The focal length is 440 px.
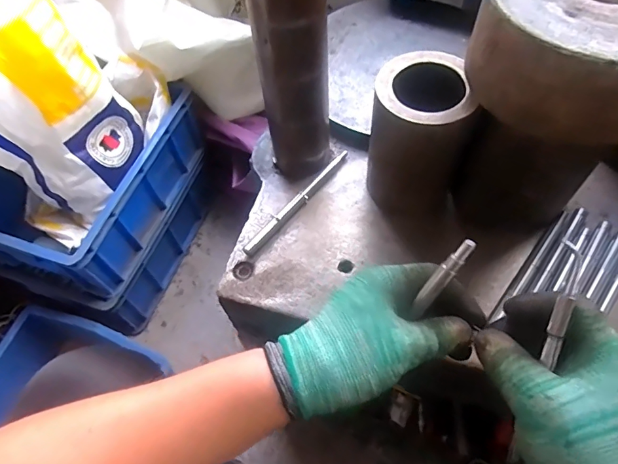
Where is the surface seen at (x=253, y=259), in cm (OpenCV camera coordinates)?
(-5.7, 2.8, 44.3)

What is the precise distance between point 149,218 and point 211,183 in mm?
244

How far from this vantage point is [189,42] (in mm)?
731

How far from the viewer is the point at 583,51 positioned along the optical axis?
0.252m

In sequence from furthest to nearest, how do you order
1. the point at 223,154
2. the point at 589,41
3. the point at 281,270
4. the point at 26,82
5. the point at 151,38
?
the point at 223,154
the point at 151,38
the point at 26,82
the point at 281,270
the point at 589,41

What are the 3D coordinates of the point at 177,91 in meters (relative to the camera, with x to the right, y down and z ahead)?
(-0.246, -0.261, 0.807)

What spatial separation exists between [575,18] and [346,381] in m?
0.261

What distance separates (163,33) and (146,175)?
23.6cm

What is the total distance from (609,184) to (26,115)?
746mm

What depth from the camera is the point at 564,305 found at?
0.259 m

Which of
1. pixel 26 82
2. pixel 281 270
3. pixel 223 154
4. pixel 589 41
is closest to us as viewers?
pixel 589 41

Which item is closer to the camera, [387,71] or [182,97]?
[387,71]

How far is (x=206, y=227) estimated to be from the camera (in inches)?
39.61

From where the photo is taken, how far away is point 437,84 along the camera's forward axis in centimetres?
37.0

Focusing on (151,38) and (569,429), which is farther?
(151,38)

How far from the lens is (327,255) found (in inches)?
17.41

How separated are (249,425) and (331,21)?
1.697 ft

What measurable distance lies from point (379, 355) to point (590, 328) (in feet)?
0.408

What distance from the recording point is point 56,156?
691 mm

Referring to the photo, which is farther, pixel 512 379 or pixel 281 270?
pixel 281 270

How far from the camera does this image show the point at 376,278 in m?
0.304

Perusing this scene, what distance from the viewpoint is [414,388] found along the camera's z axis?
75.1 centimetres

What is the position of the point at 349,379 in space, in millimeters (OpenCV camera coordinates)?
(25, 92, 273)
